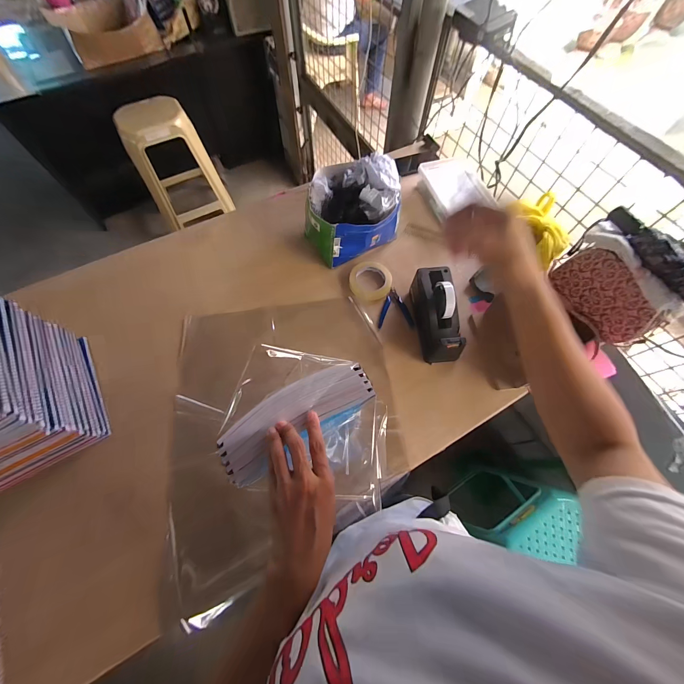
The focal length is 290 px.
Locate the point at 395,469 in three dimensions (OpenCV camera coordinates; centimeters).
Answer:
(11.0, 25.8, 58.6)

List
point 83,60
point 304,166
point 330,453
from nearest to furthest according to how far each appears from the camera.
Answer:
point 330,453, point 83,60, point 304,166

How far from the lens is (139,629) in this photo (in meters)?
0.55

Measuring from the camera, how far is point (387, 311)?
28.44 inches

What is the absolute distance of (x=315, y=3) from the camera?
1408mm

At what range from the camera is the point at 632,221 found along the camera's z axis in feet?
2.01

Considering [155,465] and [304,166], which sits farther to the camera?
[304,166]

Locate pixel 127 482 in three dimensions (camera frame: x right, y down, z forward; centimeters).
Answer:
(-43.9, 28.7, 59.3)

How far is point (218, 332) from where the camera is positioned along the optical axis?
0.70 meters

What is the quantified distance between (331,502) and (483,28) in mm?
1052

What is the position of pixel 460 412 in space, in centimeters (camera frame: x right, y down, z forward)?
(26.2, 15.6, 63.9)

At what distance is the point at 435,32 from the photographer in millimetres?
794

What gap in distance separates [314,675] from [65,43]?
2.62 meters

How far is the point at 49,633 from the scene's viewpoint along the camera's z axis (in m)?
0.50

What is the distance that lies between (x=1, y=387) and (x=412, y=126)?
4.121 ft

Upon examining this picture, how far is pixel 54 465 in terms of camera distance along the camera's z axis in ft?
1.83

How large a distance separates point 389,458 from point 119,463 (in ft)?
1.81

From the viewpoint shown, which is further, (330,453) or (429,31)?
(429,31)

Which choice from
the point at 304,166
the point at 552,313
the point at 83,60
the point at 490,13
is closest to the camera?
the point at 552,313

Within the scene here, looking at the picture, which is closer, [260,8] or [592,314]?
[592,314]

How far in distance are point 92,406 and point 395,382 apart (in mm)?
642

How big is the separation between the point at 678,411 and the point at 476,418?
579mm

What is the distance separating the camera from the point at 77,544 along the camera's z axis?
0.55 meters
